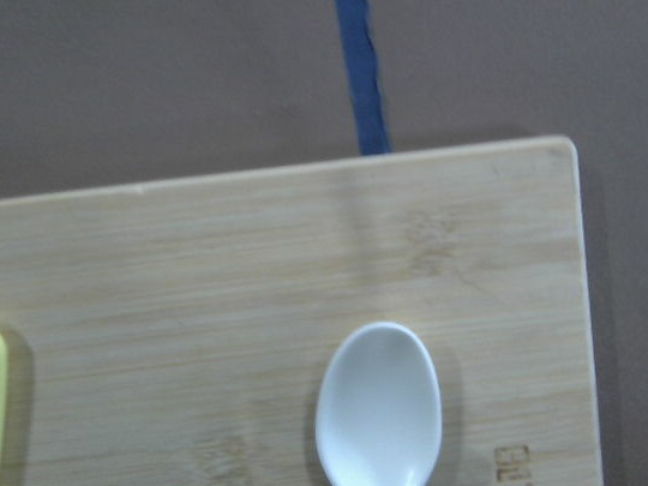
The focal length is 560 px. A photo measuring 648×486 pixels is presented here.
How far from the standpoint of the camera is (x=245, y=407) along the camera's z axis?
0.525 ft

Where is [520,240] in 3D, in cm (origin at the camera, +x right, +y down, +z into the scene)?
(5.6, -0.1, 15.7)

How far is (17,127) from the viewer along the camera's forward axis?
0.568 ft

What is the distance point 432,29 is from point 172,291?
0.110m

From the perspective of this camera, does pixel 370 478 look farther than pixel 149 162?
No

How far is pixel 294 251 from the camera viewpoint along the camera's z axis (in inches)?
6.17

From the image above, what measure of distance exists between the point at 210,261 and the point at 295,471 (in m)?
0.065

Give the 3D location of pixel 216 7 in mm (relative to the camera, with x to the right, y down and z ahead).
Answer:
(-33, -71, 169)

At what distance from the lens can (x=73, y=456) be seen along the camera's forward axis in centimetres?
16.1

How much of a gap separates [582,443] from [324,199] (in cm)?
10.3

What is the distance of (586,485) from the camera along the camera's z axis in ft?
0.534

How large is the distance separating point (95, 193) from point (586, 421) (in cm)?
15.4

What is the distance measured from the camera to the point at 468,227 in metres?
0.156

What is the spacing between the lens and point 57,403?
0.160m

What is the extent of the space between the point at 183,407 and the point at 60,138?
3.53 inches

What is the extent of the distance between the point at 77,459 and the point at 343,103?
0.425 ft

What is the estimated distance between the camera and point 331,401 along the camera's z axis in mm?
153

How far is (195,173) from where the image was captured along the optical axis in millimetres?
174

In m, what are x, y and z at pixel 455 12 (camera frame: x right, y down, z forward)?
(0.040, -0.071, 0.169)
